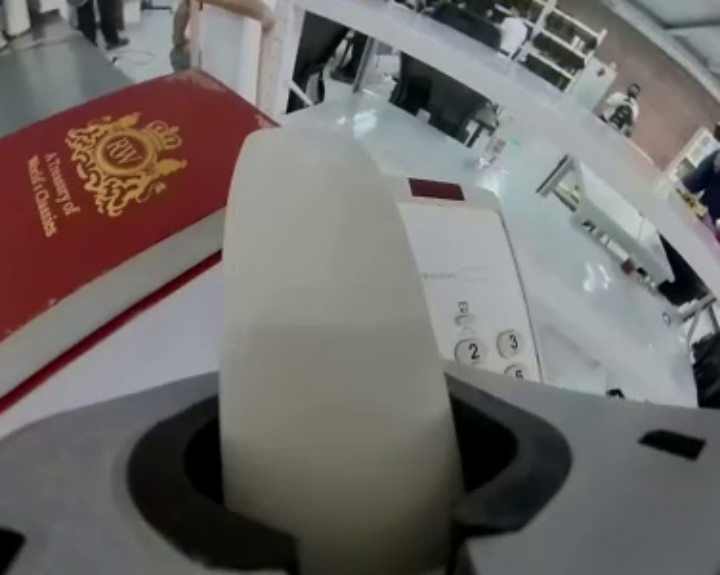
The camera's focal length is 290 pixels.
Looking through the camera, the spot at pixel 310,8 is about 516 millimeters away.
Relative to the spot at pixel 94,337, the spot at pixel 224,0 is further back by 315 millimeters.
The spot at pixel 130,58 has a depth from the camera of 1684 millimeters.
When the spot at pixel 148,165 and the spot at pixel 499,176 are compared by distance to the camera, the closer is the spot at pixel 148,165.
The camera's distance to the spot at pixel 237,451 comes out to 66 millimeters.
